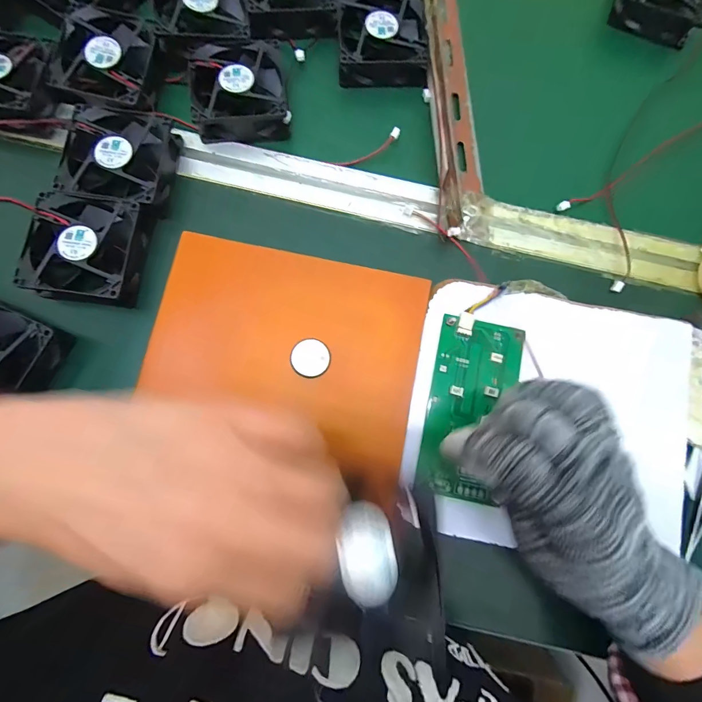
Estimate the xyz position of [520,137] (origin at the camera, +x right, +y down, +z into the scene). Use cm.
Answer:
(23.3, -29.3, 50.2)

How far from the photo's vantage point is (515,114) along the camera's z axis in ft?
1.62

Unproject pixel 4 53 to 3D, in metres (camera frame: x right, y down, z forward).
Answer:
(-0.291, -0.250, 0.307)

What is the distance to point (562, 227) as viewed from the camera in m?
0.32

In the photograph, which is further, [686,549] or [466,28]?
[466,28]

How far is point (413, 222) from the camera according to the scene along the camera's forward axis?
0.32 metres

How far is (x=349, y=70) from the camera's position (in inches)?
12.82

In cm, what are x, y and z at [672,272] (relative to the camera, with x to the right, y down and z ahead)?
(28.3, -6.9, 32.1)

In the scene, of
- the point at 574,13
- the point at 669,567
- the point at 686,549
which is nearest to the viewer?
the point at 669,567

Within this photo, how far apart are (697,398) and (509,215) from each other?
21.3 centimetres

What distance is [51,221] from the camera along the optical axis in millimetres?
283

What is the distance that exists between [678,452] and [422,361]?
0.21 m

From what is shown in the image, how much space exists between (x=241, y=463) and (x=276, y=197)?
0.26m

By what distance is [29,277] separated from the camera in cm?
27.7

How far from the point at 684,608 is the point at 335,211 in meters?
0.34

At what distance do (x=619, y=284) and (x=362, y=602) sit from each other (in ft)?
1.03

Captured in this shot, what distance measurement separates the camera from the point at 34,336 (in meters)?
0.27

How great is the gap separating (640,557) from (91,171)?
445mm

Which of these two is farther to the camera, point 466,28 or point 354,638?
point 466,28

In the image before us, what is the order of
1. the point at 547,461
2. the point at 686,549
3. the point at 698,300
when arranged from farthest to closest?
the point at 698,300 > the point at 686,549 > the point at 547,461

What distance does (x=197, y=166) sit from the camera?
0.33m

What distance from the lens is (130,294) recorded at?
29.3 cm

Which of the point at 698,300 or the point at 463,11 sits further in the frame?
the point at 463,11
